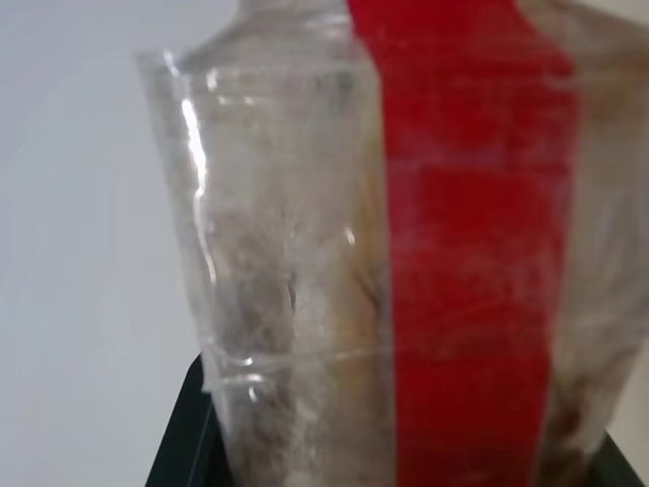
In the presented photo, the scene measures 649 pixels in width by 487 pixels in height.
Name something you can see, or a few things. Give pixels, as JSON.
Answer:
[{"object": "red label strip", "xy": [467, 255]}]

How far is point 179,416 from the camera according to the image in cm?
6.8

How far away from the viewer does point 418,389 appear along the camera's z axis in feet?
0.246
